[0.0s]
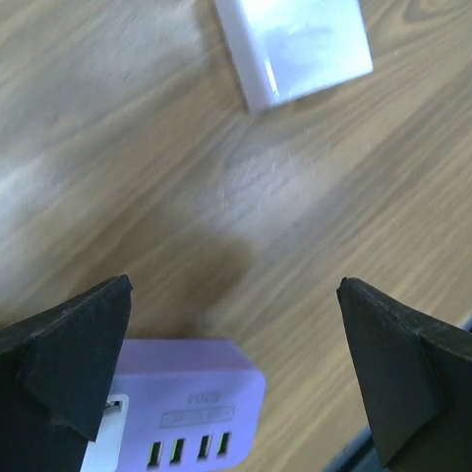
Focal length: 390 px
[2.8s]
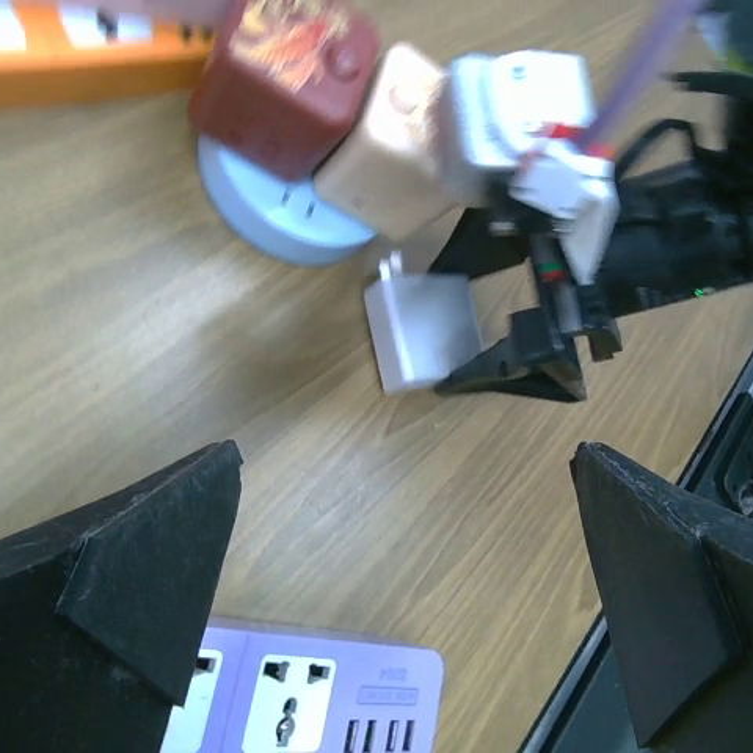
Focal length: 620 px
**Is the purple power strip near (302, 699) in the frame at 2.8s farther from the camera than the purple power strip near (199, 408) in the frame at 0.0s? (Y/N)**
Y

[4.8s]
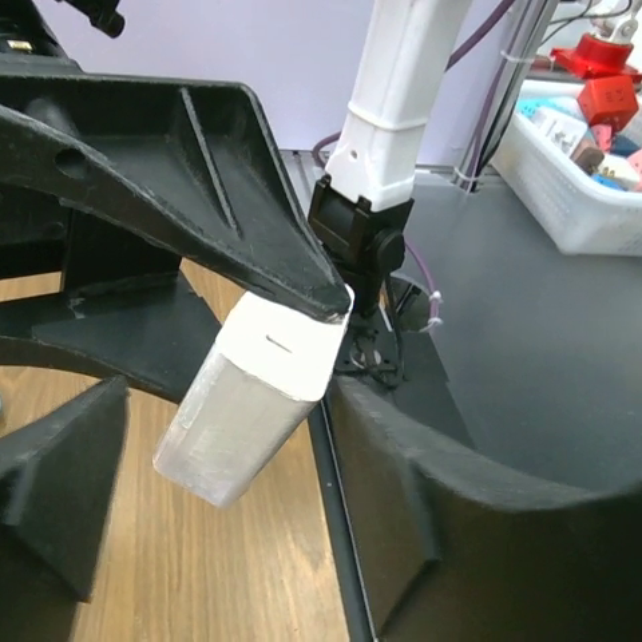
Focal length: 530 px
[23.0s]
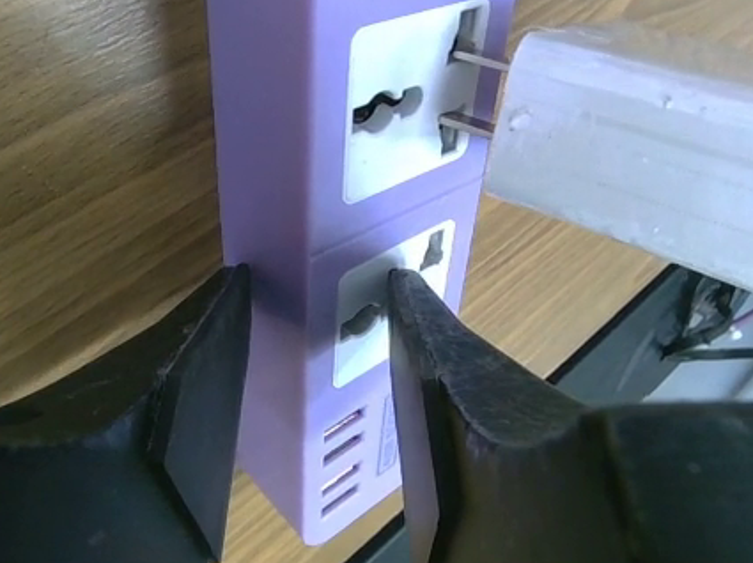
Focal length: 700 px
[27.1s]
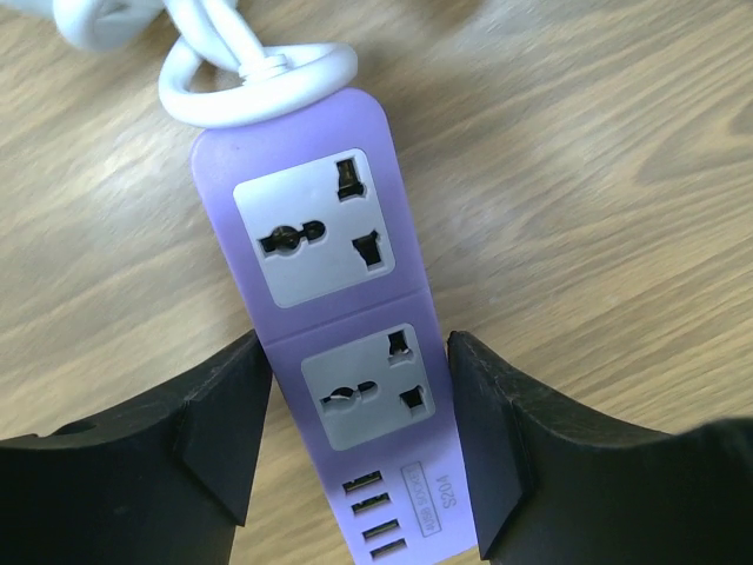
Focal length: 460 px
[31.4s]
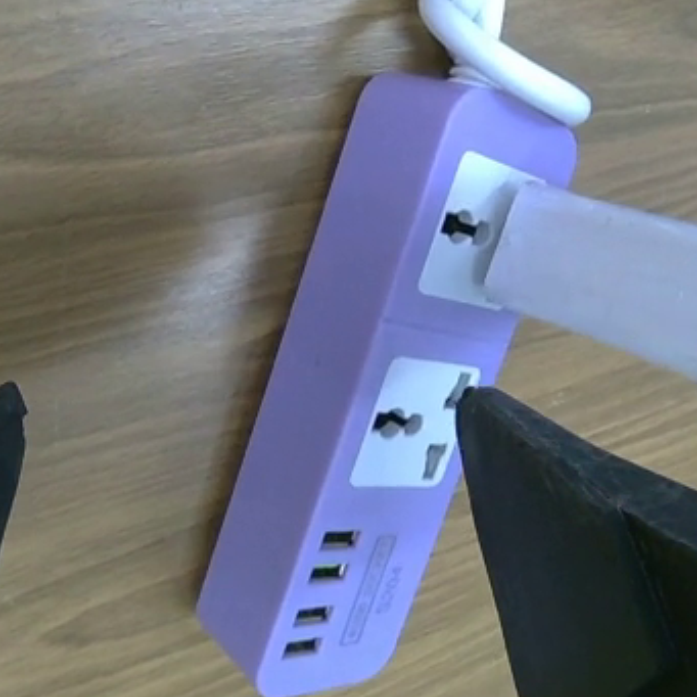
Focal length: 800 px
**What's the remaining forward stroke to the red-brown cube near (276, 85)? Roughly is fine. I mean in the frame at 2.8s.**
15 centimetres

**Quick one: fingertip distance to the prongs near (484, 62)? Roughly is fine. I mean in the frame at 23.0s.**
6 centimetres

